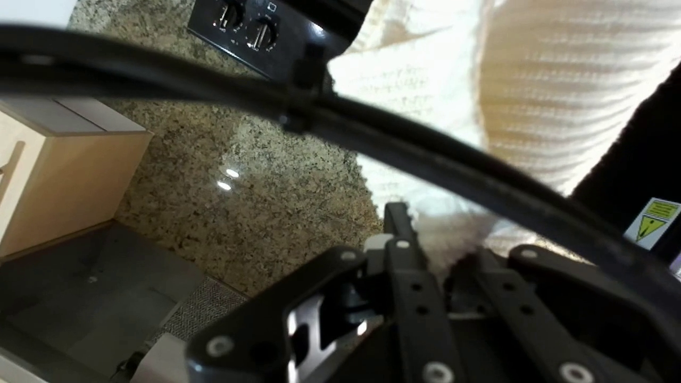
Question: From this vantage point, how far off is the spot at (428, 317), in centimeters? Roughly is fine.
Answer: 9 centimeters.

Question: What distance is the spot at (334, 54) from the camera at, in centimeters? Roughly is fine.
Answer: 69 centimeters.

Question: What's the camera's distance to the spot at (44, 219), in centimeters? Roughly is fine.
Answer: 68 centimeters.

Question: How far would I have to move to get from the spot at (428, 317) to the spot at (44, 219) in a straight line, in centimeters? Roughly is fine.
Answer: 80 centimeters.

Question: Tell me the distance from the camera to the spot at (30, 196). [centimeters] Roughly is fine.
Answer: 62 centimeters.

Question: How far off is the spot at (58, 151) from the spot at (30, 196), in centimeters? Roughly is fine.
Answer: 8 centimeters.

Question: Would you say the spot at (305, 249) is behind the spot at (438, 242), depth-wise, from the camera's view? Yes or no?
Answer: Yes.

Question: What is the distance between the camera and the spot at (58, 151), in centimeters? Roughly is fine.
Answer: 62 centimeters.

